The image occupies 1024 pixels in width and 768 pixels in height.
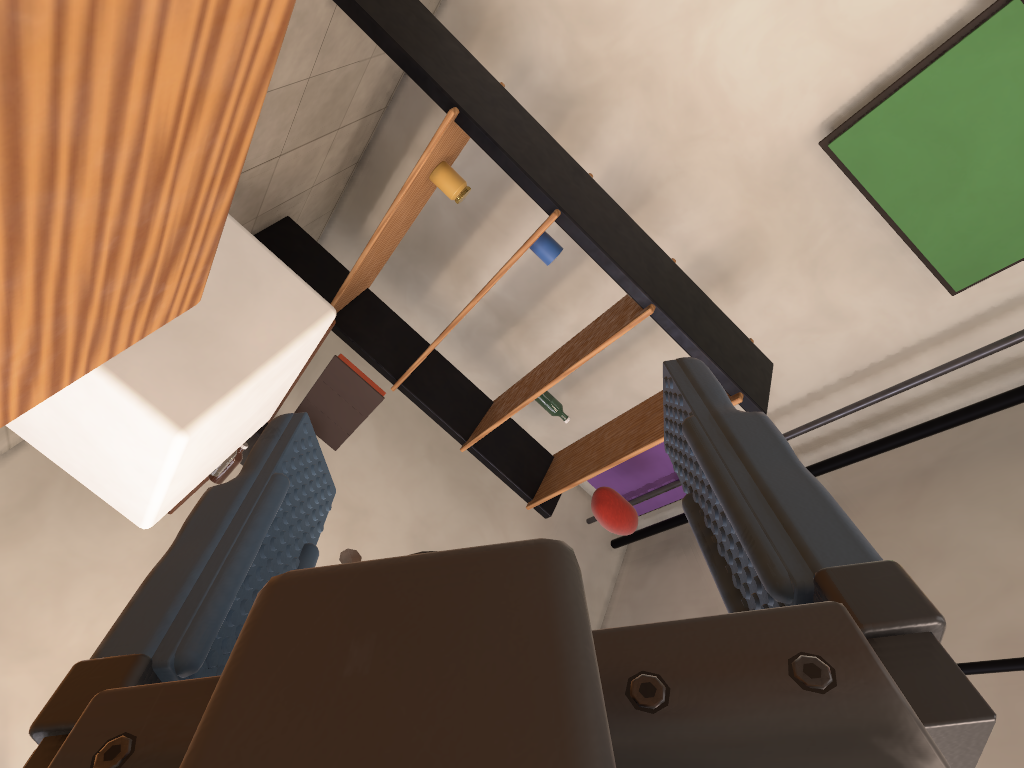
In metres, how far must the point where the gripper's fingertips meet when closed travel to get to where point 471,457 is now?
3.824

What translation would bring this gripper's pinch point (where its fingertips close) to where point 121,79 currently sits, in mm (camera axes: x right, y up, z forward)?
(-252, 213, 218)

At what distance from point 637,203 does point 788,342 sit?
108.8cm

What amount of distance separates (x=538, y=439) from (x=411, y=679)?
167.50 inches

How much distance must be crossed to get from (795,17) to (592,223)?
1.140 m

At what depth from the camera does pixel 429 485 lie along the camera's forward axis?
3650 mm

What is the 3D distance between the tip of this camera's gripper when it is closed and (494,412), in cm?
294.5

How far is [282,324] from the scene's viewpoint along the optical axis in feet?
3.881

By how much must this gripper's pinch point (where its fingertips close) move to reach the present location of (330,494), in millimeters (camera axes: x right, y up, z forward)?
(-45, -19, 2)

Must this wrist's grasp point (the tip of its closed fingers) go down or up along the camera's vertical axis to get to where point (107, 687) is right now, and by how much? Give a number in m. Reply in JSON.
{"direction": "down", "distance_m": 0.032}

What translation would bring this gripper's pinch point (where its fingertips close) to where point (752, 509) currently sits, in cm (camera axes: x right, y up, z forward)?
(4.7, -0.9, -6.0)

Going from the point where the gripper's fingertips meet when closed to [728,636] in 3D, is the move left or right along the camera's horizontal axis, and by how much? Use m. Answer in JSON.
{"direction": "right", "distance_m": 0.031}

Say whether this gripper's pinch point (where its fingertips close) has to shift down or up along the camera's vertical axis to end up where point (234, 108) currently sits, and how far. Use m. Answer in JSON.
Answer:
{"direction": "up", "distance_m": 0.256}

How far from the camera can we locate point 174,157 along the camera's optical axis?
0.485m

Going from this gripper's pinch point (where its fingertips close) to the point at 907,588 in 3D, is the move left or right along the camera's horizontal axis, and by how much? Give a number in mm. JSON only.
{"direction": "right", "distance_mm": 60}

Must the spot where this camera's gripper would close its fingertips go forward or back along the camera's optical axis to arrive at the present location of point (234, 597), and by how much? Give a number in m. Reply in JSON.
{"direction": "back", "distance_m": 0.055}

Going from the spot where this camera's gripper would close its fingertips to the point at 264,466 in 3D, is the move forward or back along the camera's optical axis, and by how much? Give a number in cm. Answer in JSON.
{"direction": "back", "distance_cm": 2.6}

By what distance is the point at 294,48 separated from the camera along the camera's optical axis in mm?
2006

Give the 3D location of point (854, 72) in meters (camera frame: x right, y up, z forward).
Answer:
(1.343, 1.221, 2.230)

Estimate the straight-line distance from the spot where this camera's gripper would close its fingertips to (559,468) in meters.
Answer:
3.111
